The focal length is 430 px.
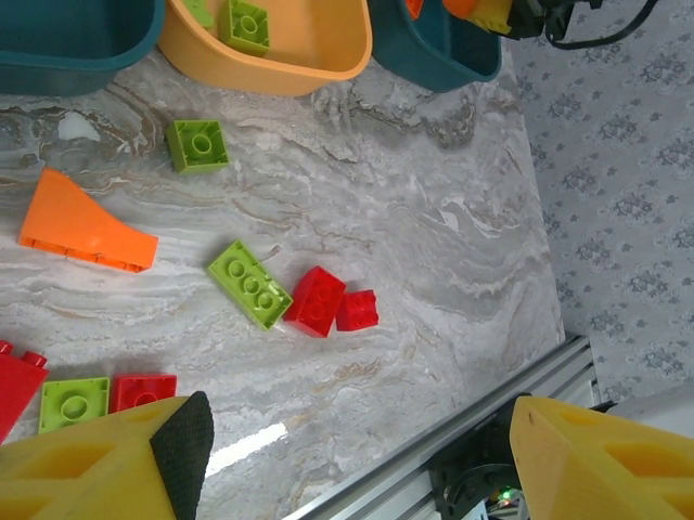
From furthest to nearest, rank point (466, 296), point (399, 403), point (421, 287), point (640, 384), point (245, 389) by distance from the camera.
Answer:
1. point (640, 384)
2. point (466, 296)
3. point (421, 287)
4. point (399, 403)
5. point (245, 389)

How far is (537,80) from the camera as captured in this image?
0.685 meters

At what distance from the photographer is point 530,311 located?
0.575m

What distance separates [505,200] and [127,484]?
571 mm

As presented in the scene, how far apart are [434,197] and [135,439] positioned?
43.3cm

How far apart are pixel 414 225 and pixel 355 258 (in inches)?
3.62

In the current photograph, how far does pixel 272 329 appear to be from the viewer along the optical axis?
1.069 feet

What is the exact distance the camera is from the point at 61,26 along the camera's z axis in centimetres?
25.4

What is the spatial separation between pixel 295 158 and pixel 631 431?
323mm

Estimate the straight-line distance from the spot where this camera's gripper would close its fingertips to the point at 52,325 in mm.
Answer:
223

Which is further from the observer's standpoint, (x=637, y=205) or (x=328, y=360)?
(x=637, y=205)

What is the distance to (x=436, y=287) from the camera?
456 mm

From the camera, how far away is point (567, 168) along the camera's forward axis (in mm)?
670

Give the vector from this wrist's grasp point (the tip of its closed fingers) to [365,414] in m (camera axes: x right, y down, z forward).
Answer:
(0.011, 0.100, 0.281)

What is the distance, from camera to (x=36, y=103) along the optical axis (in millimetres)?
245

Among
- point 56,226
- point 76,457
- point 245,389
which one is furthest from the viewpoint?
point 245,389

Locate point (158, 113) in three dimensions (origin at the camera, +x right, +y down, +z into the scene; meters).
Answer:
(-0.132, -0.101, 0.289)

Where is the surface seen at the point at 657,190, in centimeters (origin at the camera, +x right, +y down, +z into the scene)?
(42.6, -9.8, 58.6)

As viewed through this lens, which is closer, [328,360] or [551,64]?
[328,360]

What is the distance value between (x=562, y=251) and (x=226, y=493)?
0.620 metres

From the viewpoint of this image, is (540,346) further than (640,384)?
No

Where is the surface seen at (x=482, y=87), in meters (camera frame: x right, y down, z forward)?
(0.173, -0.232, 0.564)

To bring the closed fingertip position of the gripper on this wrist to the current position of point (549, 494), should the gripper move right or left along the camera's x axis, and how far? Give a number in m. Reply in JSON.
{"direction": "right", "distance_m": 0.034}

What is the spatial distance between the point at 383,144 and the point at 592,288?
45.4cm

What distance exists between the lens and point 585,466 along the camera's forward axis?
6.4cm

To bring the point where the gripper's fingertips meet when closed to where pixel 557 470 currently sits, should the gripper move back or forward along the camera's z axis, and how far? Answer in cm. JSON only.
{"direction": "back", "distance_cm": 2.1}

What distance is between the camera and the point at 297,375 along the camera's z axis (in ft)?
1.100
